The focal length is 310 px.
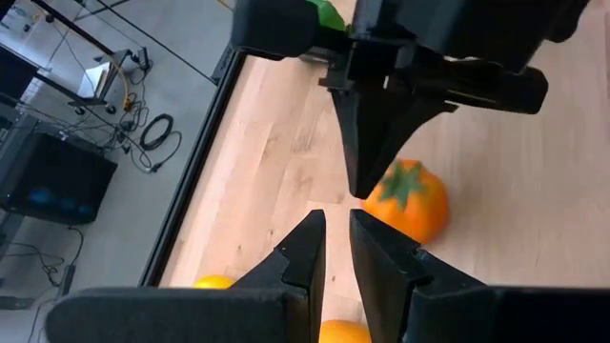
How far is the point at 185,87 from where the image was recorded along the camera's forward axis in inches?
88.17

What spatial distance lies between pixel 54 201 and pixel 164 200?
2.489 ft

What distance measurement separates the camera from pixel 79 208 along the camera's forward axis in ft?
6.753

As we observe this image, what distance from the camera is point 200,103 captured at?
206.8 cm

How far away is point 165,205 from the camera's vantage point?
5.983 feet

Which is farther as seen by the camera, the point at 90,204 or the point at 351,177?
the point at 90,204

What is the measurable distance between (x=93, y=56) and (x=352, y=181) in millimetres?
3525

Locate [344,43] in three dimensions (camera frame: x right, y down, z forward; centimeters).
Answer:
(2.1, -7.3, 17.1)

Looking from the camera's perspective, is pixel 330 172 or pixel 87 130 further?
pixel 87 130

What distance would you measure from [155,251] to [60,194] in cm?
203.5

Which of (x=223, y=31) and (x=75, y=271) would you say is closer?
(x=75, y=271)

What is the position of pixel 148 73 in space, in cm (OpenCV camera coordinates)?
(-134.2, -85.0, 258.6)

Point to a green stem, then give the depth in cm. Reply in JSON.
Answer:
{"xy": [403, 179], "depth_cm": 26.3}

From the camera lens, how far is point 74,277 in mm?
1968

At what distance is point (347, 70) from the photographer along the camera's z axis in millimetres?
165

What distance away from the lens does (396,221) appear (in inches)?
10.37

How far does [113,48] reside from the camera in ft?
9.566

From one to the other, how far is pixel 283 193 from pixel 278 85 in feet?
0.624
